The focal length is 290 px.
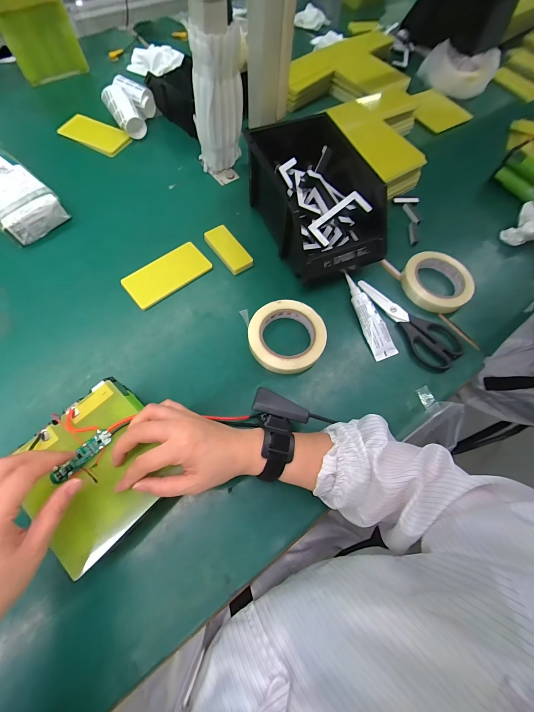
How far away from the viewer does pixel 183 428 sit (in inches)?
11.40

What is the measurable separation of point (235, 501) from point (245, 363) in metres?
0.18

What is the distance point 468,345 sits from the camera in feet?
1.50

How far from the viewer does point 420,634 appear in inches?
7.94

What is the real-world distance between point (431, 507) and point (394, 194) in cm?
54.3

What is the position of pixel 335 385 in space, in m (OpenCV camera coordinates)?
(0.098, 0.043, 0.415)

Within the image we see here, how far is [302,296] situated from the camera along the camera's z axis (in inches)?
18.98

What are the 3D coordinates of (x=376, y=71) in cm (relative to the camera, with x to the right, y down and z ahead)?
(26.1, -67.8, 69.1)

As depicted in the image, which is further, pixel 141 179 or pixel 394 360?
pixel 141 179

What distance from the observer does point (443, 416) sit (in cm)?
42.1

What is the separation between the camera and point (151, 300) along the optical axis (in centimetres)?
46.3

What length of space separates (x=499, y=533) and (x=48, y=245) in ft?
2.33

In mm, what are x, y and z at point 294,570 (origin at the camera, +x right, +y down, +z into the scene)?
(38, 296, 400)

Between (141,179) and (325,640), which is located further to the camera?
(141,179)

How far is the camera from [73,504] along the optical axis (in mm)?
286

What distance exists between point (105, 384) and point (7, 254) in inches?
14.02

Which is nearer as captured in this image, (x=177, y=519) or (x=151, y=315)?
(x=177, y=519)

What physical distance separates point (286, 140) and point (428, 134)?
1.230 feet

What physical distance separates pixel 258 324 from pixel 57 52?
0.81m

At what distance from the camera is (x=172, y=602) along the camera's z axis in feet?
1.05

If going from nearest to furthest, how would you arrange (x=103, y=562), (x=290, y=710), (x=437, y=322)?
(x=290, y=710)
(x=103, y=562)
(x=437, y=322)

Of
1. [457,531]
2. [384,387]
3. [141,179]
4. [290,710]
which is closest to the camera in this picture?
[290,710]

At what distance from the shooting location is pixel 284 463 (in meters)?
0.31
